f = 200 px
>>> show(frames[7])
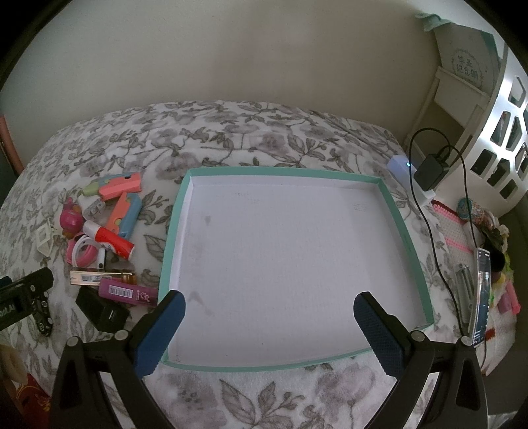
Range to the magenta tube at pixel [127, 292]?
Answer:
16.0cm.
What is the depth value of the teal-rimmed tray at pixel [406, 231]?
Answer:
23.2cm.
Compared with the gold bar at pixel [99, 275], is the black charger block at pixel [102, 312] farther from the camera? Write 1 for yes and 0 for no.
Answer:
0
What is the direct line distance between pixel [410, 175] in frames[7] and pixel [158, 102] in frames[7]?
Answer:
67.4cm.
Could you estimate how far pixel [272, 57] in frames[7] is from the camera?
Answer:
37.1cm.
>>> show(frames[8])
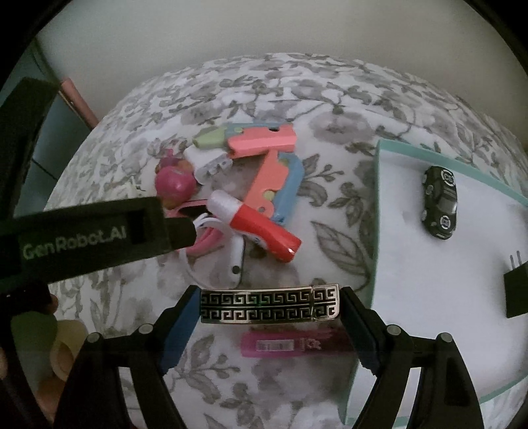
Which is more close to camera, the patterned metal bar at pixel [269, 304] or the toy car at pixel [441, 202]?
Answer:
The patterned metal bar.
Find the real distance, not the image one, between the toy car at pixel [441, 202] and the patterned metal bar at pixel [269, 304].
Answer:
16.0cm.
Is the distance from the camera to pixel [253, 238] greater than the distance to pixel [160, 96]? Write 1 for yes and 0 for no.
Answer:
0
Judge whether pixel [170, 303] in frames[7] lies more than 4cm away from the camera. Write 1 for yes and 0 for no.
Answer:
1
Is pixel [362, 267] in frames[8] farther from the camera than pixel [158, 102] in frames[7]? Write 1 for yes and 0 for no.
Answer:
0
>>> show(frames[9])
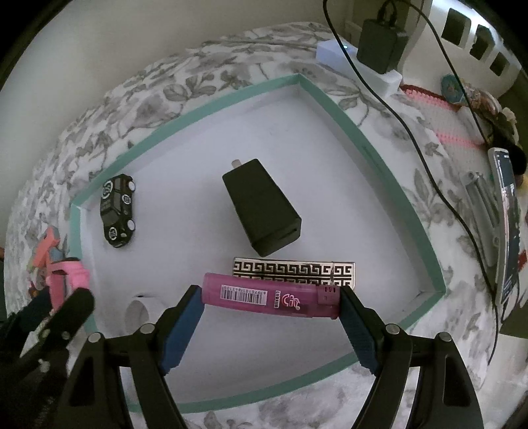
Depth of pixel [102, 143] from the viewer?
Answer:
20.4cm.
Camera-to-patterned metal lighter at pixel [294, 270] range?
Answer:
12.6cm.
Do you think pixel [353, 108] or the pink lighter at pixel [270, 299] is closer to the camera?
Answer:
The pink lighter at pixel [270, 299].
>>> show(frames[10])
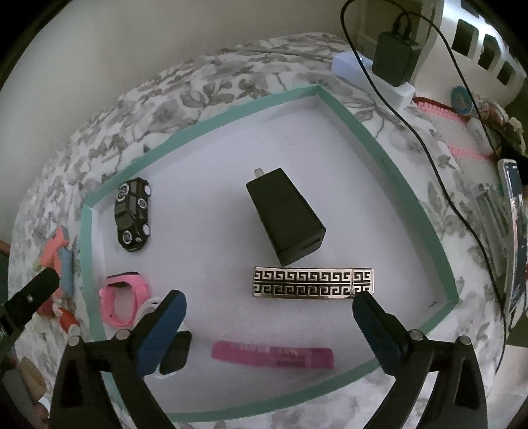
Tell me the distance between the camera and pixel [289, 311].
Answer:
13.4cm.
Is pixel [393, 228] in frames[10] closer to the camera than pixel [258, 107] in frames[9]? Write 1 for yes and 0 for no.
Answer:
1
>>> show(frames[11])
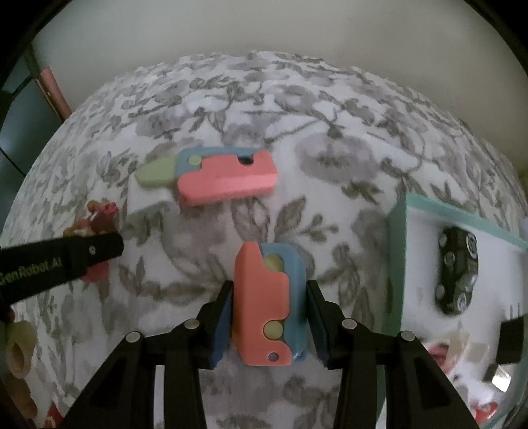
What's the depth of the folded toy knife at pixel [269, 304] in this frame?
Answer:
10.3cm.
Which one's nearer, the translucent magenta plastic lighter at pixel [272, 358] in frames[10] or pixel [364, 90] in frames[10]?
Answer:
The translucent magenta plastic lighter at pixel [272, 358] in frames[10].
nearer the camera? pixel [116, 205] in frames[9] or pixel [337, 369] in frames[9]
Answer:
Pixel [337, 369] in frames[9].
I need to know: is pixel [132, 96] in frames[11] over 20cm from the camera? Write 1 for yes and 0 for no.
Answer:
1
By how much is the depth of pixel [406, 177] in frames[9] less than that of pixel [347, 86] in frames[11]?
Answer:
7.2cm.
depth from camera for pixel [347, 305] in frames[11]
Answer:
11.9cm.
